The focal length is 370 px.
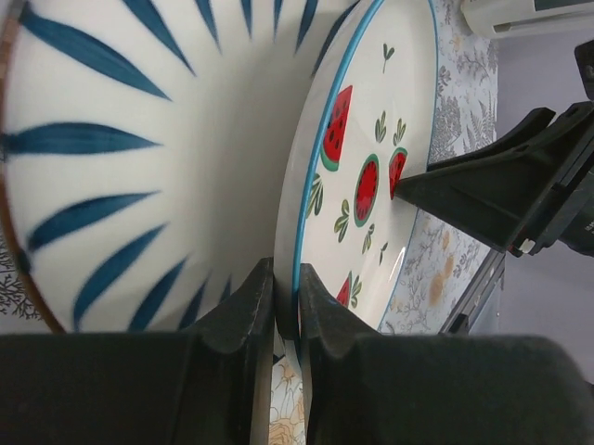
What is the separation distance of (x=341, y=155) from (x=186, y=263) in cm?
9.3

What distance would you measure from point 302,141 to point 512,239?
184 millimetres

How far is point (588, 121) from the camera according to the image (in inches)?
8.00

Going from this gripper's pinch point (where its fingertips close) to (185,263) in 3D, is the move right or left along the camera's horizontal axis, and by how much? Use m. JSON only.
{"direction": "left", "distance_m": 0.041}

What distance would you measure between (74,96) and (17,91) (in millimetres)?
15

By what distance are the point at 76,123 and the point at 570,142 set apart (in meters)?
0.249

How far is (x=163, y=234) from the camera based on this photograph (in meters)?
0.138

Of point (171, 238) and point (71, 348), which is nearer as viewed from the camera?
point (71, 348)

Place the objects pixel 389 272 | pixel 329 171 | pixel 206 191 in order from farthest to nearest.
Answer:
pixel 389 272 > pixel 329 171 > pixel 206 191

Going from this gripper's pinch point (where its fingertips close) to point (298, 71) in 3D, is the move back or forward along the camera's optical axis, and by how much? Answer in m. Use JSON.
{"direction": "forward", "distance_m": 0.023}

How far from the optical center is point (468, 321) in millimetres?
514

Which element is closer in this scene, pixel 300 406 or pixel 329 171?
pixel 329 171

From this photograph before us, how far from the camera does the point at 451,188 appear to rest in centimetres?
24.1

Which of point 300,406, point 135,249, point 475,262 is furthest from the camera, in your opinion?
point 475,262

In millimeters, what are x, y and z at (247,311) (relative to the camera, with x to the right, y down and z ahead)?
(-11, 21, 91)

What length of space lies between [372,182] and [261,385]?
163 mm

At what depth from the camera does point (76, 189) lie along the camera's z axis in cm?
11.0

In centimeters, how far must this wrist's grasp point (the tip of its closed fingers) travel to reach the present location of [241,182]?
4.4

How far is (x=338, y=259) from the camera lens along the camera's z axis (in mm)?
210

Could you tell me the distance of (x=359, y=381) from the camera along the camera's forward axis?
39 millimetres

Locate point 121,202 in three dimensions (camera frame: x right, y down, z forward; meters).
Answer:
(-0.058, -0.008, 0.124)

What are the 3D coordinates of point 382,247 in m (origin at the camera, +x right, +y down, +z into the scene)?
(0.068, 0.016, 0.265)

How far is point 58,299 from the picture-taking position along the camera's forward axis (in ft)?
0.364

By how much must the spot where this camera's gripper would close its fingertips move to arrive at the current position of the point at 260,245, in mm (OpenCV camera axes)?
(-13, -9, 25)

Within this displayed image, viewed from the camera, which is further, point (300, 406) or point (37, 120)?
point (300, 406)

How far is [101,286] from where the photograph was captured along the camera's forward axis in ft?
0.392

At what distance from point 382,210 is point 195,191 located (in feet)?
0.470
